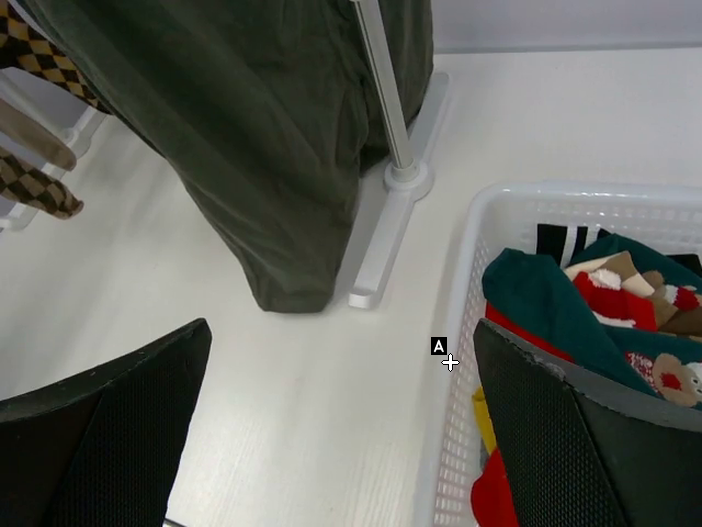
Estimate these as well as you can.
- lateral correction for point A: right
